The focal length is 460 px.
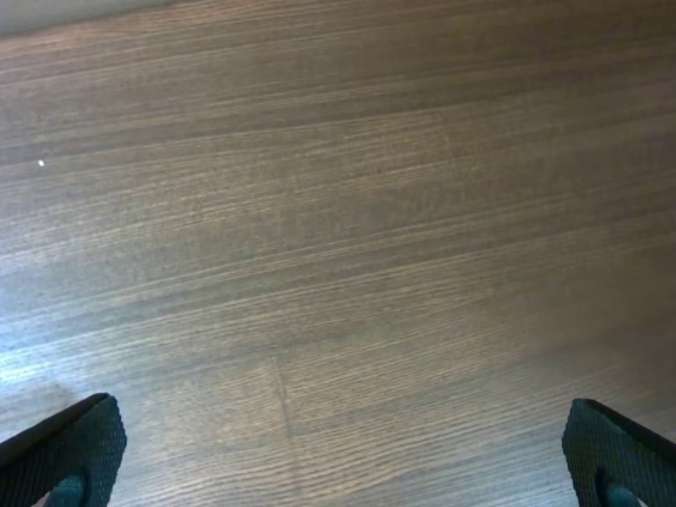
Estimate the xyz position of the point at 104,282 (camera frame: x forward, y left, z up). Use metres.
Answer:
(0.322, 0.163, -0.020)

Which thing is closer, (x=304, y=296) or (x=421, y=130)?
(x=304, y=296)

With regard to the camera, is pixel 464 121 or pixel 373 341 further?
pixel 464 121

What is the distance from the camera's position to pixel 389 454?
0.31 m

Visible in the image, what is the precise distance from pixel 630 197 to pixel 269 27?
1.046ft

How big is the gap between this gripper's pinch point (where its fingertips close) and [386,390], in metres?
0.24

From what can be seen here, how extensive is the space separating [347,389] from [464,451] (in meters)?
0.09

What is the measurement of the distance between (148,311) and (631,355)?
1.160 ft

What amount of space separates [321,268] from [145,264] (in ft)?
0.41

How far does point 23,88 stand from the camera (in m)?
0.34

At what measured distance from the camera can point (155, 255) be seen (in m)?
0.33

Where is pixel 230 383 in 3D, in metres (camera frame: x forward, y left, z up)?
(0.315, 0.074, -0.090)

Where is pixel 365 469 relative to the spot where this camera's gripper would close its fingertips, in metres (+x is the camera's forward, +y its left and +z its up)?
(0.215, -0.018, -0.113)

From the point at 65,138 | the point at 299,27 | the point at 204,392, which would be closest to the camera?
the point at 204,392

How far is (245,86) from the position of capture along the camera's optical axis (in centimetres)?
35.5

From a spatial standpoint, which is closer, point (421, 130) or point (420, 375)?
point (420, 375)

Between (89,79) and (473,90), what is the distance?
0.983 ft

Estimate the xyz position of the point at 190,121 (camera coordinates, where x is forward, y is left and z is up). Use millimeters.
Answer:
(347, 111, 100)

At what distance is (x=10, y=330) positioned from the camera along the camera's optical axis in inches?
12.29

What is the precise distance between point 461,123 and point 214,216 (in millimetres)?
204

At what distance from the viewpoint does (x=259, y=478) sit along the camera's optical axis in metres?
0.30

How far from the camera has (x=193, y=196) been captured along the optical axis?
0.34 metres

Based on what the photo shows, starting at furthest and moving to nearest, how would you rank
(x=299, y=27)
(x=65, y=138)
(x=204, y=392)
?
(x=299, y=27) > (x=65, y=138) > (x=204, y=392)

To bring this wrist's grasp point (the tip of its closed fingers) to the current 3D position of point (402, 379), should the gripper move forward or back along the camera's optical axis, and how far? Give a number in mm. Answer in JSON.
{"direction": "forward", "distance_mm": 227}

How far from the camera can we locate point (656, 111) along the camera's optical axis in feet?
1.23

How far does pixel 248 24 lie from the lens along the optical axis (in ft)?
1.19

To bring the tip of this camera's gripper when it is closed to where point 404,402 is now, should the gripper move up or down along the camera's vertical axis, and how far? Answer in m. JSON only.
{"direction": "down", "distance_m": 0.070}
